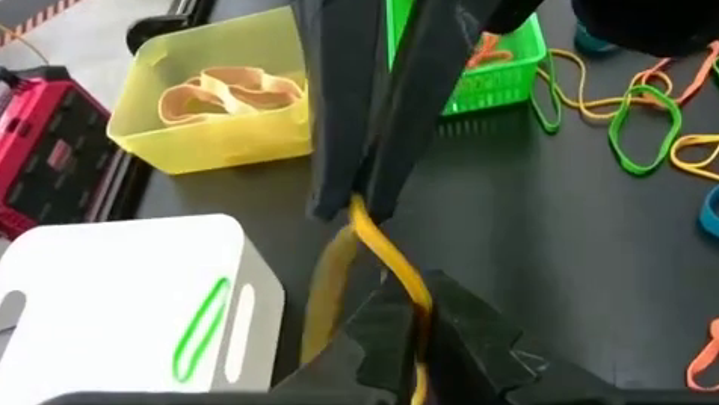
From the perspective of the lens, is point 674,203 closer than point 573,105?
Yes

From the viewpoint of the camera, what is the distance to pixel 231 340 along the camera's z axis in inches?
11.12

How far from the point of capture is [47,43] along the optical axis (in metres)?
2.440

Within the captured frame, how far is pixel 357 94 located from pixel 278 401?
2.37 inches

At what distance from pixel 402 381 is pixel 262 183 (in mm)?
383

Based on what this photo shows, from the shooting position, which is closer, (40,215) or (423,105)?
(423,105)

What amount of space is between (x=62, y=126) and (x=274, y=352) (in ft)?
5.092

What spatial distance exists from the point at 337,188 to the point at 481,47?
1.232 ft

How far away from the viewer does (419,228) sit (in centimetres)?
36.1

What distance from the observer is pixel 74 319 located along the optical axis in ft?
1.259

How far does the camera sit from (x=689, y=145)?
331 mm

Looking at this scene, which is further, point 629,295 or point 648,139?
point 648,139

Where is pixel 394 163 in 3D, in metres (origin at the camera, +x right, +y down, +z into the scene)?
(0.006, -0.007, 0.087)

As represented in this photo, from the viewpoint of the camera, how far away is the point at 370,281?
1.151 feet

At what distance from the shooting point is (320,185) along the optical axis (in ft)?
0.280

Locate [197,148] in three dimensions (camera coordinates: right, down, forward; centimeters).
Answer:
(-13.9, -4.6, 42.4)

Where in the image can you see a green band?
[200,328]

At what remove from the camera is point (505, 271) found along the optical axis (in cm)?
32.5
